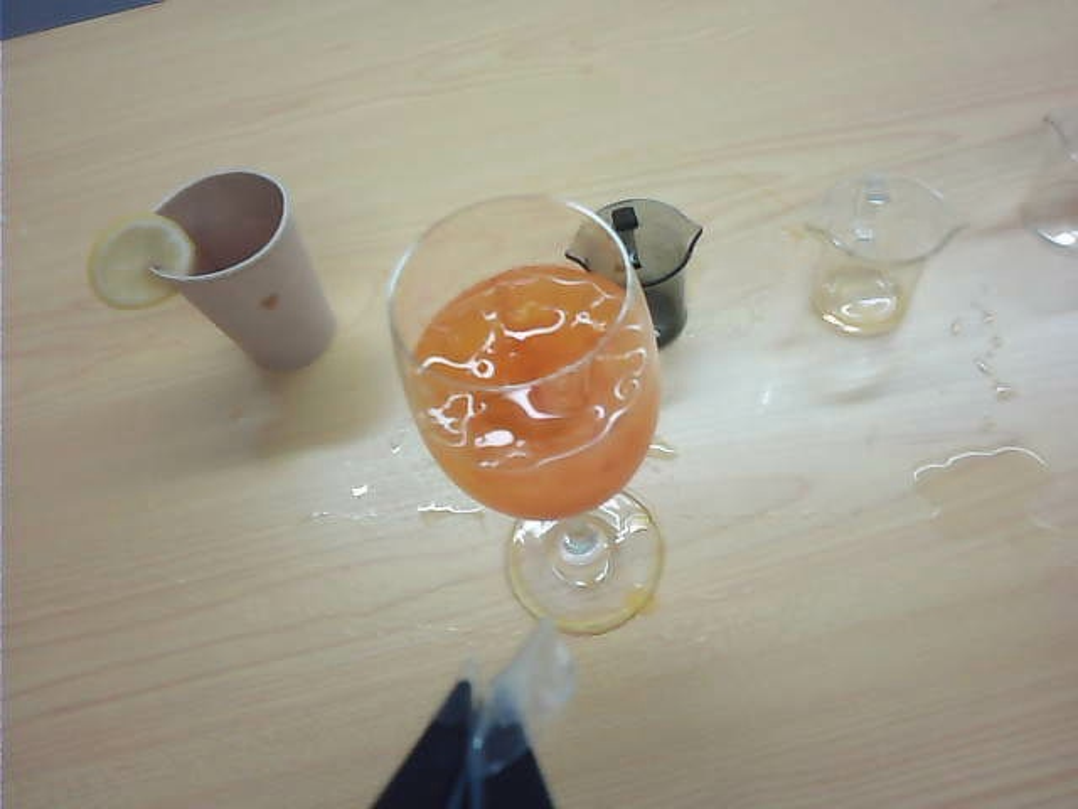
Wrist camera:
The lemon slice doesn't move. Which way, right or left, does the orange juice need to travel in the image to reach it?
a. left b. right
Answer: a
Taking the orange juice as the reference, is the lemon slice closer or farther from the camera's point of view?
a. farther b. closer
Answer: a
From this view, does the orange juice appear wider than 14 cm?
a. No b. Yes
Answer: a
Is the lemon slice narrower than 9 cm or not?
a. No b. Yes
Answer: b
